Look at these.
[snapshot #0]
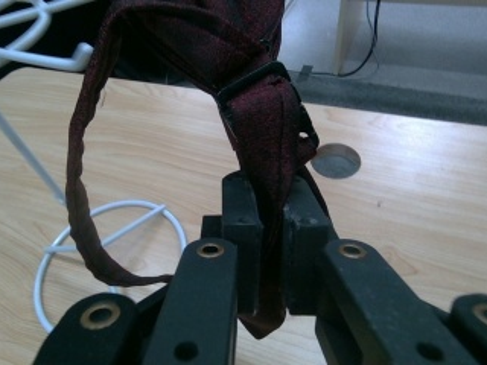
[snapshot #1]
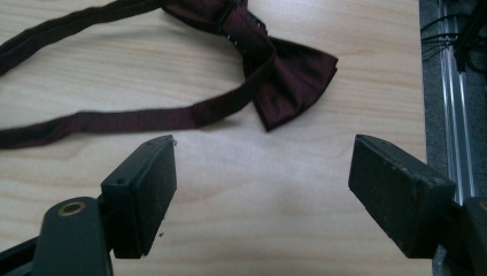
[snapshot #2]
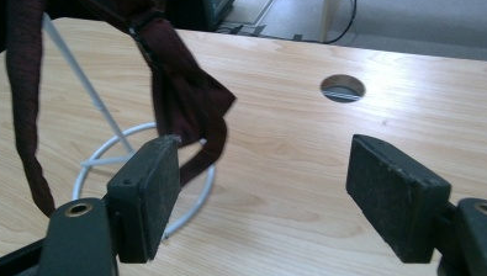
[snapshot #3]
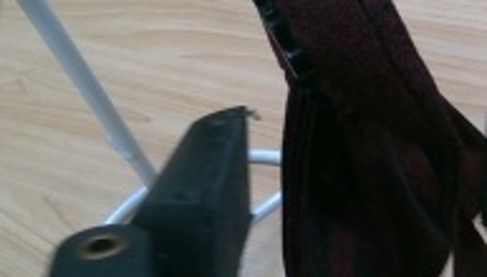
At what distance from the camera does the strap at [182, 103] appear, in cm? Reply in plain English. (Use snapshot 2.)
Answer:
I'd say 15 cm.
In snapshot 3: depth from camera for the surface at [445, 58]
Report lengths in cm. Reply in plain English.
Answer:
27 cm or so.
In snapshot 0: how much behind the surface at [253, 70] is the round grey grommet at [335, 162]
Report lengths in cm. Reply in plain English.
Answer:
The round grey grommet at [335, 162] sits 25 cm further back.
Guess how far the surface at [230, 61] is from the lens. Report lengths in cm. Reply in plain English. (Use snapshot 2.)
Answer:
It's about 37 cm away.
